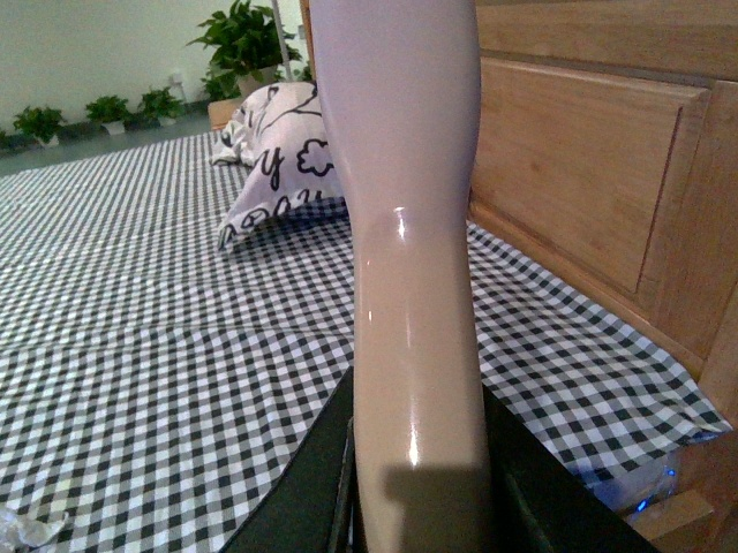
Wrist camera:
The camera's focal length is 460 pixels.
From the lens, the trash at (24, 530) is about 34.8 centimeters away.
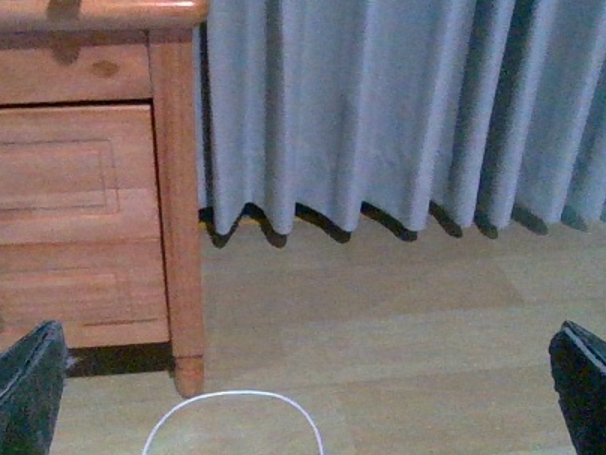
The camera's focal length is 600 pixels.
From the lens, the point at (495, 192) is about 102.7 centimeters away.
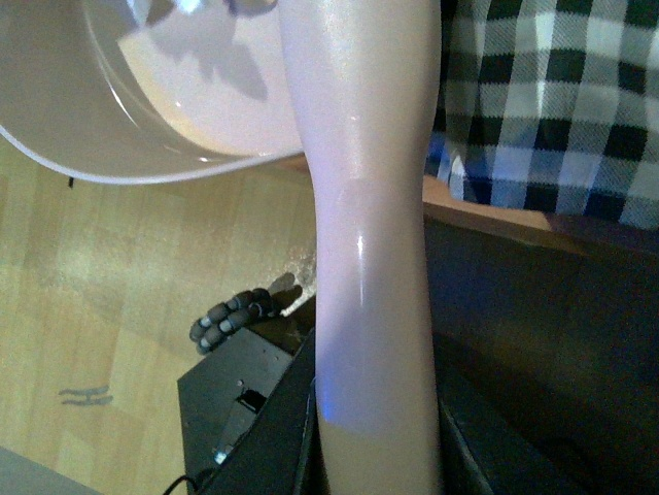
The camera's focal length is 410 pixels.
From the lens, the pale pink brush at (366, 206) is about 8.0 centimeters away.
